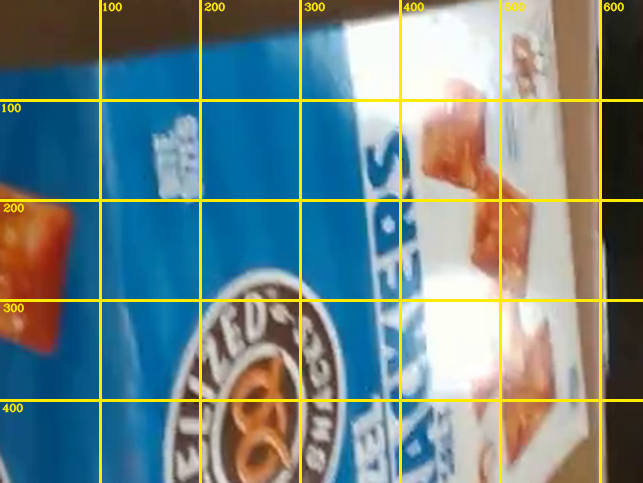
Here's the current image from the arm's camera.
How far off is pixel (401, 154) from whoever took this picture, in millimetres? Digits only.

249

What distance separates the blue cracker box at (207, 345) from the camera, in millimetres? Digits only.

190

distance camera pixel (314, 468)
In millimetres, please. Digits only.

222

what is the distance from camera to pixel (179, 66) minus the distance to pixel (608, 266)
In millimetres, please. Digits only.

-196

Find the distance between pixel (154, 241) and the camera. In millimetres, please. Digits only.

175

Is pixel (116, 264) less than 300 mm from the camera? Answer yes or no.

Yes

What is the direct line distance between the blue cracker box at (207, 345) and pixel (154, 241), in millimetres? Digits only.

24

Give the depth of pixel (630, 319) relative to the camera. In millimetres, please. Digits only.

397

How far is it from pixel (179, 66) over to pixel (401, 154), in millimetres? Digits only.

83

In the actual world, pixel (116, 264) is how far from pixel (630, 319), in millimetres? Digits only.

267

